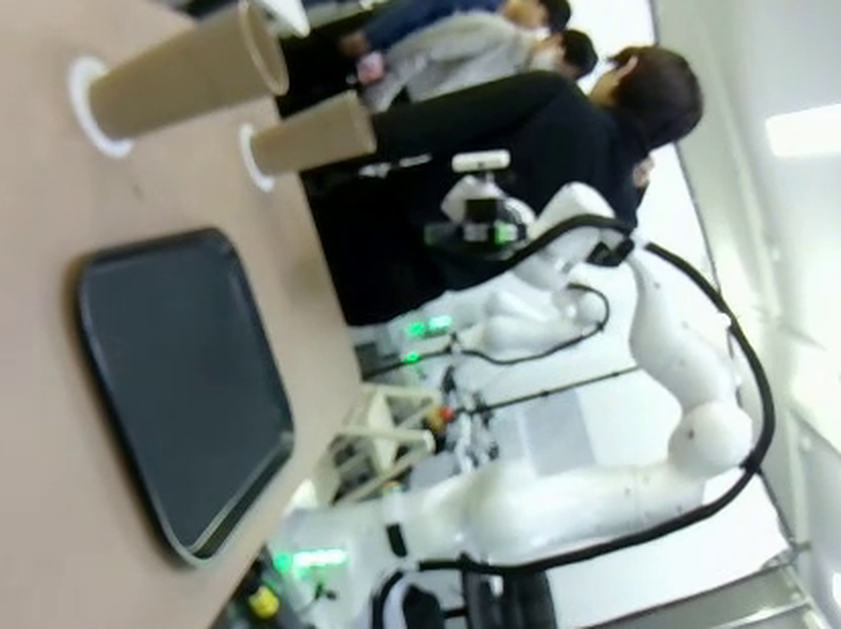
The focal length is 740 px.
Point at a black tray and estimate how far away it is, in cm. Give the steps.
Pixel: (176, 340)
Edges: (142, 243), (237, 522)
Size in the image = √((237 − 142)² + (522 − 243)²) = 295 px
Real size ≈ 26.5 cm
Distance = focal length × real size ÷ size in the image = 740 × 26.5 ÷ 295 = 66.5 cm
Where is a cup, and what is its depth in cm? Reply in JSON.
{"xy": [225, 64], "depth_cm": 55.1}
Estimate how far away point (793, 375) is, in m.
3.78
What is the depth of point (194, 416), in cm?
64.4
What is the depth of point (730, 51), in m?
3.29
